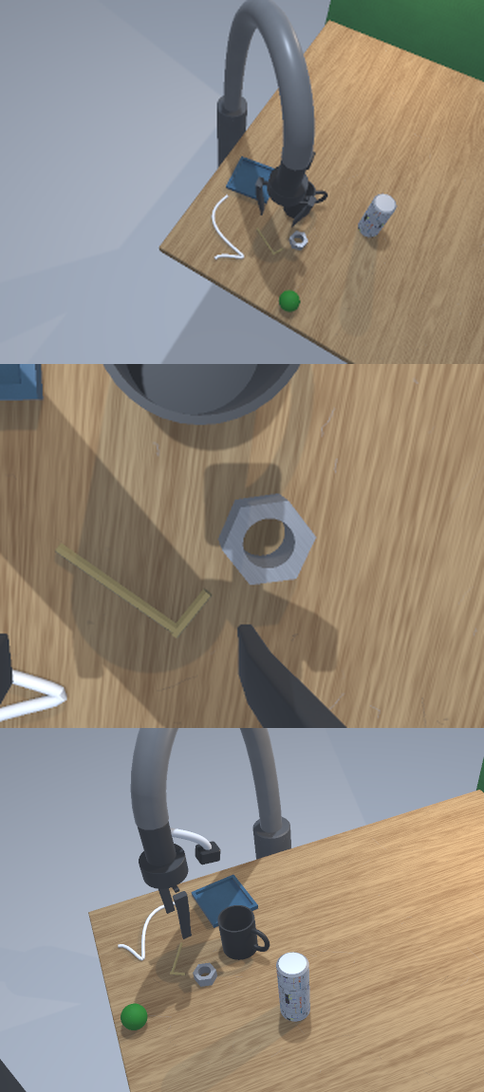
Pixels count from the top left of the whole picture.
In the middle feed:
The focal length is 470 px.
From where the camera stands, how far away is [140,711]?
267 mm

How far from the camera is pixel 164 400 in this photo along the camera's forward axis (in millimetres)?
218

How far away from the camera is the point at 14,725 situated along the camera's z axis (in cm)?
25.8

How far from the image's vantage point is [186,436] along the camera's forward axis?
22.8 centimetres

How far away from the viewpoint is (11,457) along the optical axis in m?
0.218

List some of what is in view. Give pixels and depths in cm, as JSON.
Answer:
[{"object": "nut", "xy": [278, 559], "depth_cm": 24.0}, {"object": "hex key", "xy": [132, 599], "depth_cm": 24.2}]

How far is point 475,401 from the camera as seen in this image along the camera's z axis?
24.5 cm

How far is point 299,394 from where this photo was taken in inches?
9.10
